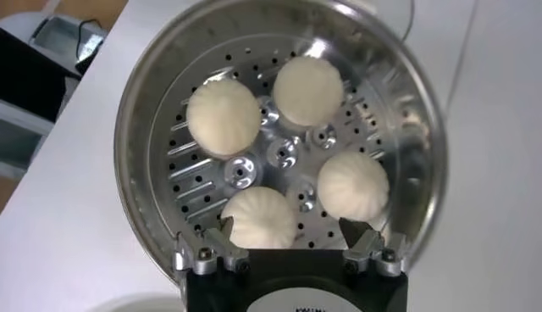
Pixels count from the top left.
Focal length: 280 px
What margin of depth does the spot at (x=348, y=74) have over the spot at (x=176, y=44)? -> 3.3 inches
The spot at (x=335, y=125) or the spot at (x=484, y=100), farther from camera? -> the spot at (x=484, y=100)
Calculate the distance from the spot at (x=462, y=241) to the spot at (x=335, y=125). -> 13.5 inches
